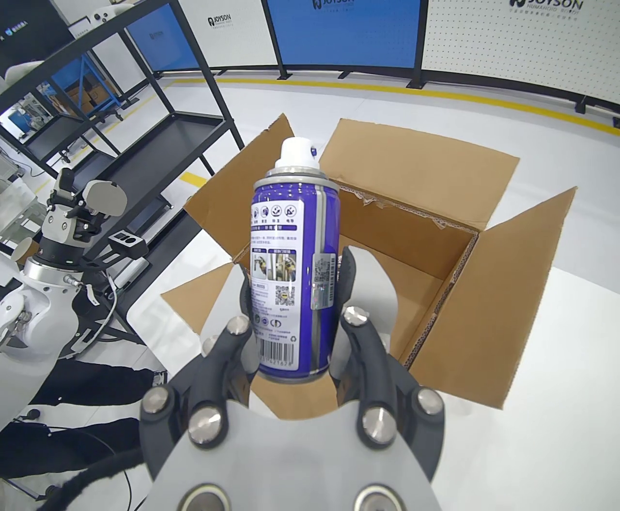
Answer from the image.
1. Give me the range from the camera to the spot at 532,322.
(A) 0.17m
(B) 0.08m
A
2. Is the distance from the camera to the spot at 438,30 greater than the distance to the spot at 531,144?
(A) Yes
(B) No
A
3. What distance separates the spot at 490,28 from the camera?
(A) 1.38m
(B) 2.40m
A
